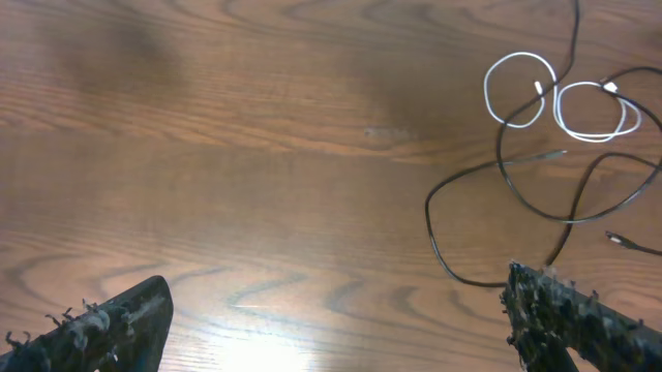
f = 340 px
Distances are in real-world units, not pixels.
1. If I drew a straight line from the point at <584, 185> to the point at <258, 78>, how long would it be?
Around 53.4 cm
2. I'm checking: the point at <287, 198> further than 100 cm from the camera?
No
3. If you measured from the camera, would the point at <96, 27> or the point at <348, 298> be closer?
The point at <348, 298>
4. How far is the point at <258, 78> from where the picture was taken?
Around 53.6 cm
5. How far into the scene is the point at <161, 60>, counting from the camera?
Around 53.9 cm
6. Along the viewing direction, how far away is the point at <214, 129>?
Around 51.6 cm
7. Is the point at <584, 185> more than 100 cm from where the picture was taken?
No
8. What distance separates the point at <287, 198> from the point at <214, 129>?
Around 15.7 cm
